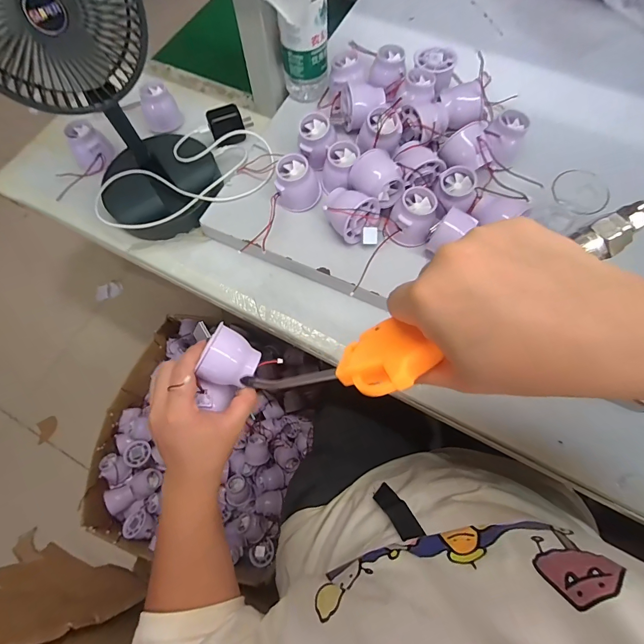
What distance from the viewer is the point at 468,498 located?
15.95 inches

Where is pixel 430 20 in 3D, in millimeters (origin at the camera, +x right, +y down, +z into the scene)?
(177, -493, 591)

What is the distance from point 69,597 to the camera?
0.550 metres

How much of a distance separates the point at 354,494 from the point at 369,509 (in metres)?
0.041

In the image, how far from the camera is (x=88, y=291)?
50.26 inches

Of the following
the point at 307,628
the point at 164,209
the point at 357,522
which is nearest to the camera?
the point at 307,628

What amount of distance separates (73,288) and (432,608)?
1441 millimetres

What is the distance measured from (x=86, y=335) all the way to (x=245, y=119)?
103.4 centimetres

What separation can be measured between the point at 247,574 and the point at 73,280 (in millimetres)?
1143

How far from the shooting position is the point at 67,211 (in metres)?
0.530

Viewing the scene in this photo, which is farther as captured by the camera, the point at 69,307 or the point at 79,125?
the point at 69,307

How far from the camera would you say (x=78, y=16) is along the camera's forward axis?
32.9 cm

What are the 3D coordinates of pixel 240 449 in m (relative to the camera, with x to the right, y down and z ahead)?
(-0.193, 0.304, 0.861)

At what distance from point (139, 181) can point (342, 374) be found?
45.0 cm

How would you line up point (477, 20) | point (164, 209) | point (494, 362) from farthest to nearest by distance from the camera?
point (477, 20) → point (164, 209) → point (494, 362)

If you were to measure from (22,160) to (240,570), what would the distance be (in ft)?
2.780

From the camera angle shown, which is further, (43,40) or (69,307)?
(69,307)

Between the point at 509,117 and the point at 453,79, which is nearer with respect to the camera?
the point at 509,117

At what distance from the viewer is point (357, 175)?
0.439 meters

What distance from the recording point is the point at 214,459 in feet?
1.118

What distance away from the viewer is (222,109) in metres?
0.519

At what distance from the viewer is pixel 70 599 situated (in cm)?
55.0

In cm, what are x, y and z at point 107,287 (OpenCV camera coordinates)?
(-76.2, -12.2, 128.3)
